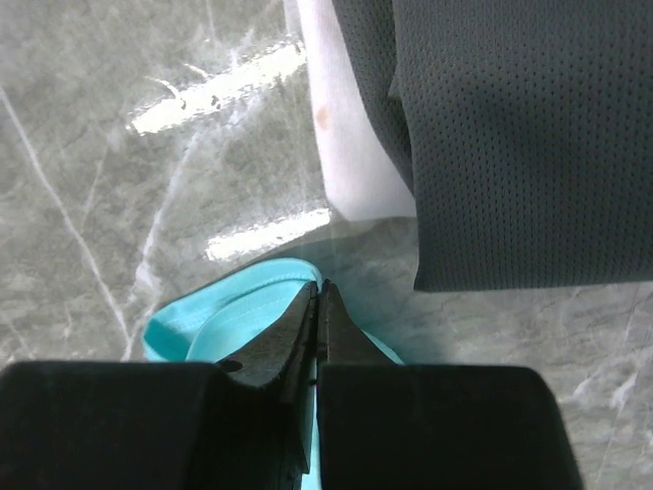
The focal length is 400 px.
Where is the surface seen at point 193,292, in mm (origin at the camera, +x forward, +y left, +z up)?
(187, 66, -23)

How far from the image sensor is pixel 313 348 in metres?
0.095

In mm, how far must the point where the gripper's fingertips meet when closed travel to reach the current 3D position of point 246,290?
42

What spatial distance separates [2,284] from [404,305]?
21.0cm

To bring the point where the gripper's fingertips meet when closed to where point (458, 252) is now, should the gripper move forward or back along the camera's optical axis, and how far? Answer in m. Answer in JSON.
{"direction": "back", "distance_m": 0.055}

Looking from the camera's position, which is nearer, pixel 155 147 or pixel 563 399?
pixel 155 147

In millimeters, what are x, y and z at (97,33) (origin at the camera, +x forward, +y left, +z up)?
(134, 80, 71)

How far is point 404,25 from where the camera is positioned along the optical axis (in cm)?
7.9

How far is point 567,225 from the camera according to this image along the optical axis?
0.082 m

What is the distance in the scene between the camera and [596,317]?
153 mm

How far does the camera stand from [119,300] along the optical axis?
7.86 inches

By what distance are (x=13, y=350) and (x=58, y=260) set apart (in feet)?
0.314

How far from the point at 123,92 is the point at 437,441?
0.513 ft

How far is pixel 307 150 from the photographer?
0.141 metres

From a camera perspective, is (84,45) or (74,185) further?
(74,185)

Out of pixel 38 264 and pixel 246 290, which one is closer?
pixel 246 290

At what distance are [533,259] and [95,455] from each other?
3.39 inches

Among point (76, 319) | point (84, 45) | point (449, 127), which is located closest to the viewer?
point (449, 127)

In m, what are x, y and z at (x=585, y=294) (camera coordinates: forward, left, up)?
(0.149, -0.094, -0.019)

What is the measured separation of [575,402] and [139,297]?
0.209 metres

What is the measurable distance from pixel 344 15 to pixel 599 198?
0.067 metres

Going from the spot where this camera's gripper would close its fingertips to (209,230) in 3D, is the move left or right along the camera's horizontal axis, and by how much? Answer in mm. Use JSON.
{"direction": "left", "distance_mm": 47}

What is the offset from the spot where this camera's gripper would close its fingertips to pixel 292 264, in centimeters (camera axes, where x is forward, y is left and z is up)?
(1.2, 1.2, 1.0)

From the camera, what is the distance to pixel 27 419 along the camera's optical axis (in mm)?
31

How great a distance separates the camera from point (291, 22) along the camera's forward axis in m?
0.121

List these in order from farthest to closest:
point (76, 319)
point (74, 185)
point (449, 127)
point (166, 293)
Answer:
1. point (76, 319)
2. point (166, 293)
3. point (74, 185)
4. point (449, 127)

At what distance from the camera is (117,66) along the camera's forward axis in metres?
0.138
